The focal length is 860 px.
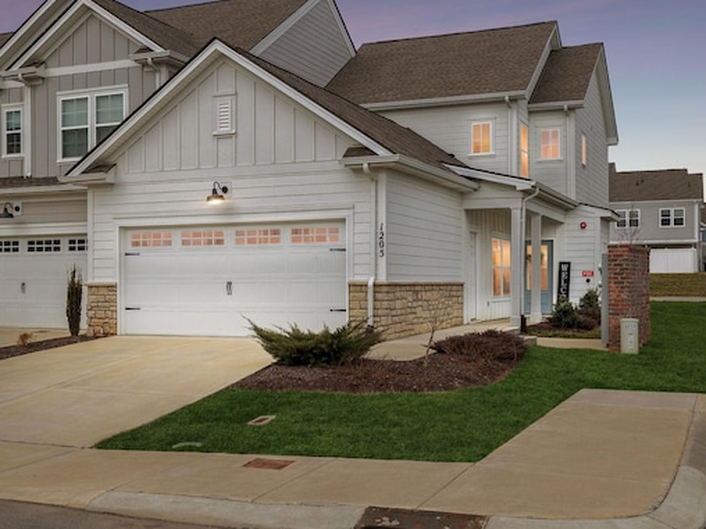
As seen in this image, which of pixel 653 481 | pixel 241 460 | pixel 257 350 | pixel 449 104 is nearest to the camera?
pixel 653 481

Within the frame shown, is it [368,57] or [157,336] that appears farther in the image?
[368,57]

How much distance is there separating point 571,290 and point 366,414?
51.9ft

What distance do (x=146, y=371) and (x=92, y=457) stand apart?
16.4 ft

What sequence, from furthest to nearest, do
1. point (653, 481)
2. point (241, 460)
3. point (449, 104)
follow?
point (449, 104) > point (241, 460) > point (653, 481)

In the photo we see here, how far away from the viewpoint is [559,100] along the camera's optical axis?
24181 mm

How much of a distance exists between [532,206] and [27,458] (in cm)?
1432

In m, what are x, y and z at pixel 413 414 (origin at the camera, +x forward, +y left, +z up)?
(10.26, -0.72, -1.80)

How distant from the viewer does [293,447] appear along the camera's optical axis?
902cm

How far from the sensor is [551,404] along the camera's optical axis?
11.2 m

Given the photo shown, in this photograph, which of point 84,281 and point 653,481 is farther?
point 84,281

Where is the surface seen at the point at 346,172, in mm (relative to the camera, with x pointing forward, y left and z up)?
(16673, 121, 1789)

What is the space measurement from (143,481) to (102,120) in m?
15.7

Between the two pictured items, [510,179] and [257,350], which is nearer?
[257,350]

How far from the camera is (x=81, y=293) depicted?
743 inches

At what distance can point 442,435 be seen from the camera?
9.20 metres

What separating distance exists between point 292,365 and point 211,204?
5523mm

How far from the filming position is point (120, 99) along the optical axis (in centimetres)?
2160

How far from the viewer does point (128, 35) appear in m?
21.4

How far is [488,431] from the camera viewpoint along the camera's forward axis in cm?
943

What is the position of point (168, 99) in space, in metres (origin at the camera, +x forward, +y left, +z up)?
(17.88, 3.85, 3.46)

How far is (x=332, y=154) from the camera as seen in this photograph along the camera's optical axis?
1681 cm

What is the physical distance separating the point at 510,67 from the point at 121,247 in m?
12.1
